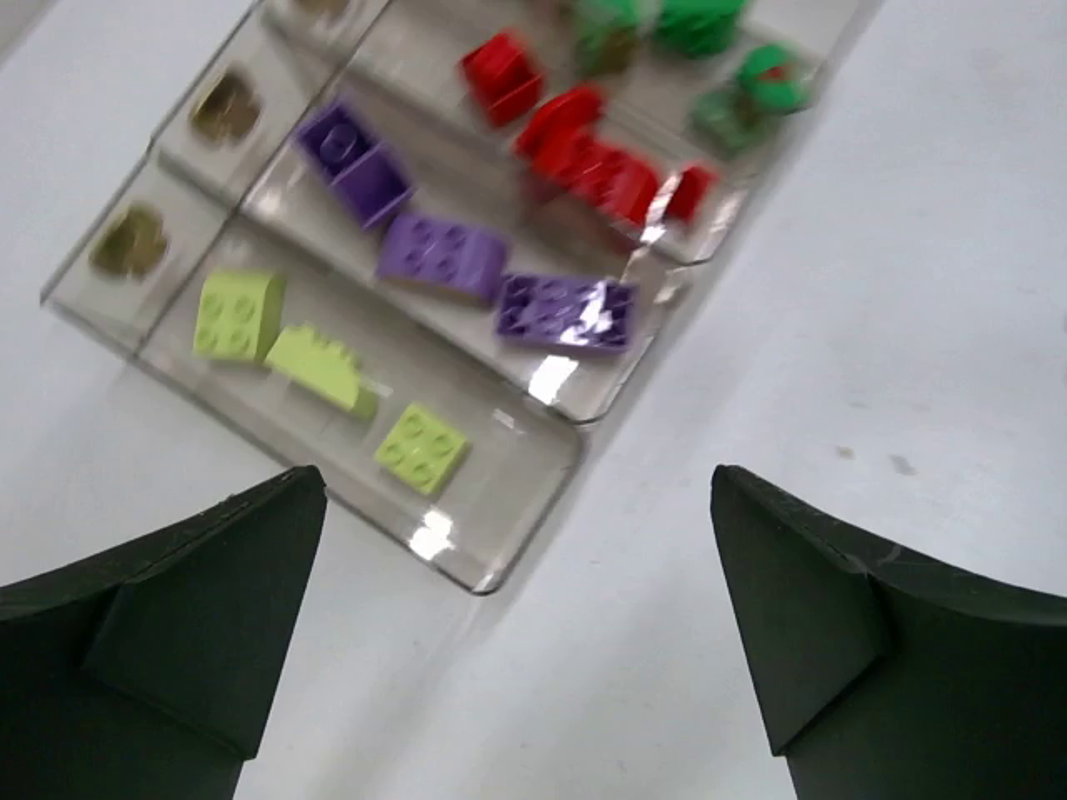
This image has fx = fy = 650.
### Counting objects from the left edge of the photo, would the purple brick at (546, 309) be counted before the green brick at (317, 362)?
No.

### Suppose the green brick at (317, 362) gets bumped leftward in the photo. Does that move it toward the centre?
No.

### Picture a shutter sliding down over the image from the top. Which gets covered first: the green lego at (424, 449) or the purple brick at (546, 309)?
The purple brick.

